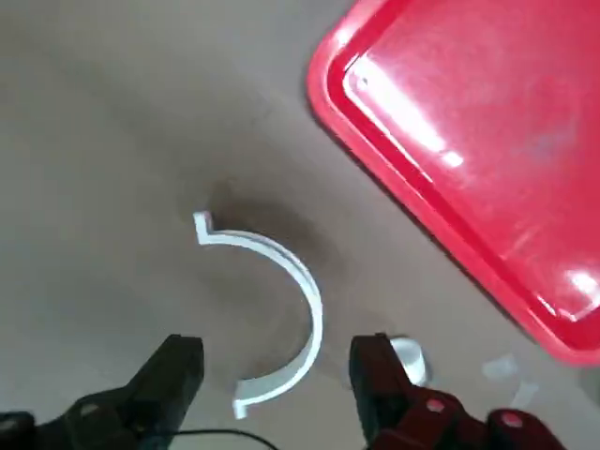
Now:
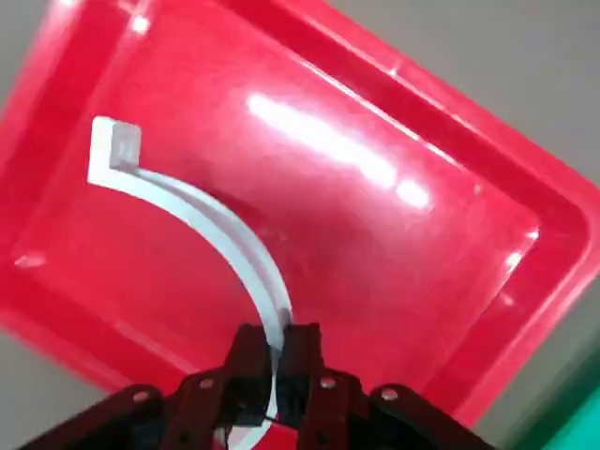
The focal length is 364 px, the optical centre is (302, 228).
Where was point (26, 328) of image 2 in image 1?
[360, 143]
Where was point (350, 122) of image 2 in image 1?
out of view
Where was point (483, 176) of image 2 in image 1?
out of view
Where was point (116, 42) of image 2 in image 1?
out of view
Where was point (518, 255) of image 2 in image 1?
out of view
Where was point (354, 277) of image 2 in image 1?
out of view
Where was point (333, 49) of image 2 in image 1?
out of view
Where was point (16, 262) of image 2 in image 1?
[343, 84]
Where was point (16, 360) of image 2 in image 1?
[308, 177]
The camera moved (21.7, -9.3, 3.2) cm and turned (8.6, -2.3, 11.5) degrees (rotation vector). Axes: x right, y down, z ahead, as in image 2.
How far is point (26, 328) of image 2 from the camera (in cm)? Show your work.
Match in image 1: (360, 143)
Lens distortion: small
With the camera's turn undone = (360, 143) rotated by (-8.6, 2.3, -11.5) degrees = (361, 187)
Disparity in x = 361 - 26 = 335 px
Pixels from centre = 361 - 302 = 59 px
Depth = (focal length * move right - pixels from centre * move ahead) / disparity = (364 * 21.7 - 59 * 3.2) / 335 = (7898.8 - 188.8) / 335 = 7710 / 335 = 23.0 cm
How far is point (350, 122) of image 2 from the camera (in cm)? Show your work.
Match in image 1: out of view, so can't triangulate
Depth: about 22.2 cm
